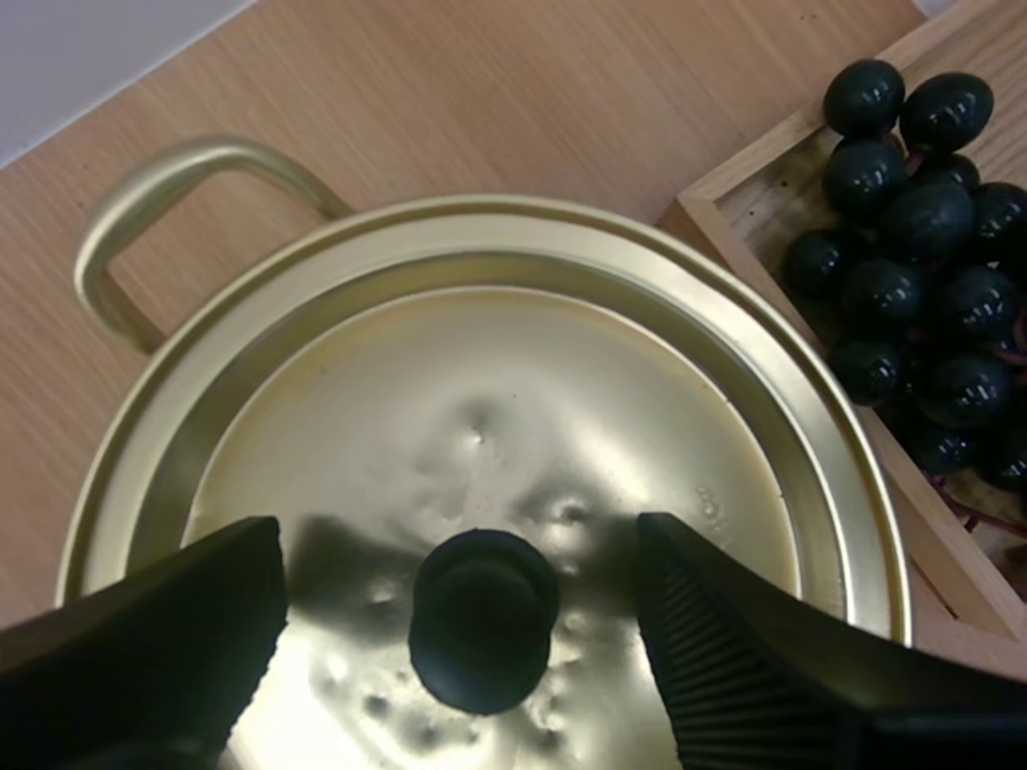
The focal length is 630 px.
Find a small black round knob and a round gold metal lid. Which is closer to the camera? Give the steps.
Small black round knob: at (487, 594), depth ≈ 10.1 cm
Round gold metal lid: at (536, 369), depth ≈ 13.5 cm
Depths: 10.1 < 13.5
Closer to the camera: small black round knob
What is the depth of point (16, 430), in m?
0.20
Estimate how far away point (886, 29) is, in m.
0.22
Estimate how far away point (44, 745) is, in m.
0.06
